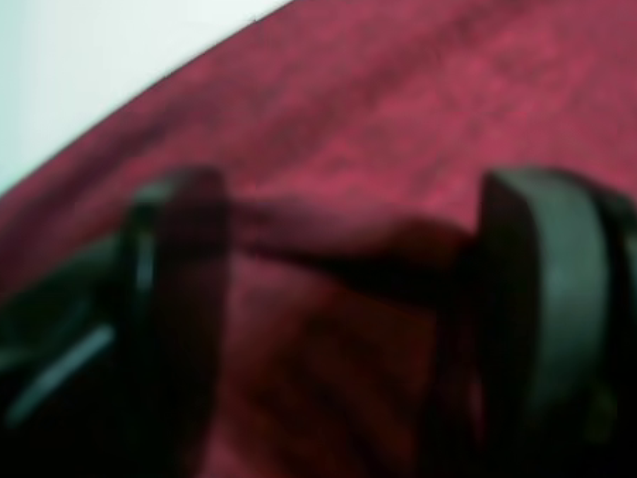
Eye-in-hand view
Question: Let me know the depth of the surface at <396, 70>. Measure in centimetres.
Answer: 14.1

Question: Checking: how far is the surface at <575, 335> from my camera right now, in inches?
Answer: 3.3

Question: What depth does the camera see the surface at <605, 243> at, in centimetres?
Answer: 8.8

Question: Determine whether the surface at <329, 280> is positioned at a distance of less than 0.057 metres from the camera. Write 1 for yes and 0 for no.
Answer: 0

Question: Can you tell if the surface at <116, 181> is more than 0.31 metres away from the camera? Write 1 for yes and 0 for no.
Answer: 0

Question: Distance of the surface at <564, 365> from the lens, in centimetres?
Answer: 8.5

